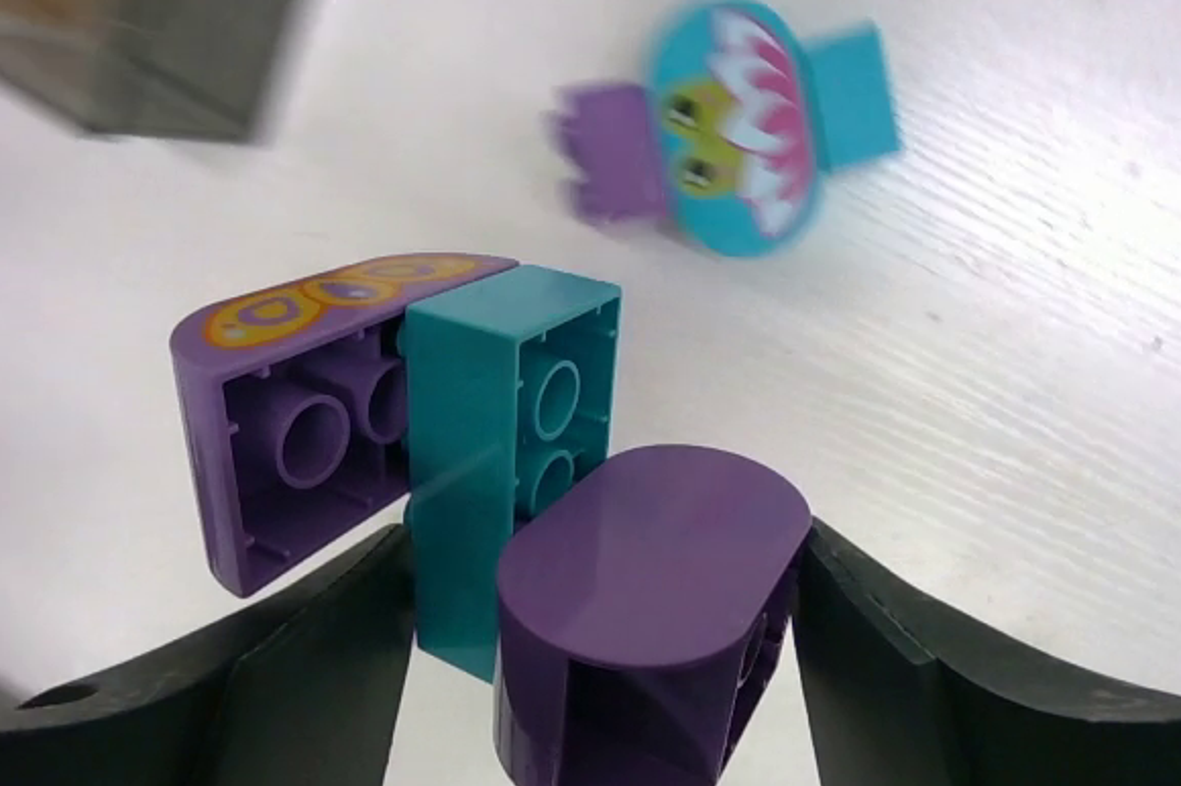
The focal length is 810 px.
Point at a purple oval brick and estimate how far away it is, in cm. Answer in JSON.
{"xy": [650, 634], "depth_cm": 10.4}
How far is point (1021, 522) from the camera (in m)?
0.242
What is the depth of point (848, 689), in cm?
10.8
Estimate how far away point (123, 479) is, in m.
0.323
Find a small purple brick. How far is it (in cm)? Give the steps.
Location: (613, 149)
Endpoints: (593, 84), (624, 221)
Size in pixels = √((624 - 593)² + (221 - 84)²) = 140 px
True size ≈ 3.2 cm
Depth = focal length · true size / size in pixels = 810 · 3.2 / 140 = 18.5 cm
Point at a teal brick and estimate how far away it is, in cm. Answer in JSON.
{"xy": [512, 459], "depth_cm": 11.9}
